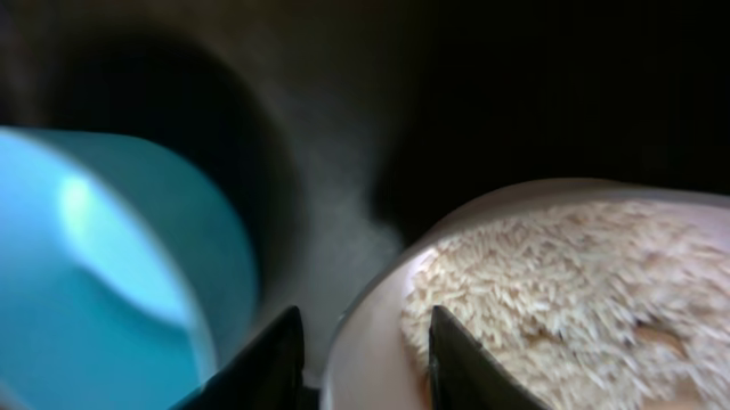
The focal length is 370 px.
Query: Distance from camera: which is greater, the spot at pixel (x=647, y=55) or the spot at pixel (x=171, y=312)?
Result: the spot at pixel (x=171, y=312)
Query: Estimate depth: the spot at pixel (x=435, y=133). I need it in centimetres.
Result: around 10.8 centimetres
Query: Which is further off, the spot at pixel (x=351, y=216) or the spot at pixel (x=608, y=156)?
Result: the spot at pixel (x=351, y=216)
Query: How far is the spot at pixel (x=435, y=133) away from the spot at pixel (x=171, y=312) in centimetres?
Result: around 14.0 centimetres
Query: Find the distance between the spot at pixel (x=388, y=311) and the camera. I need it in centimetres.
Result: around 11.9 centimetres
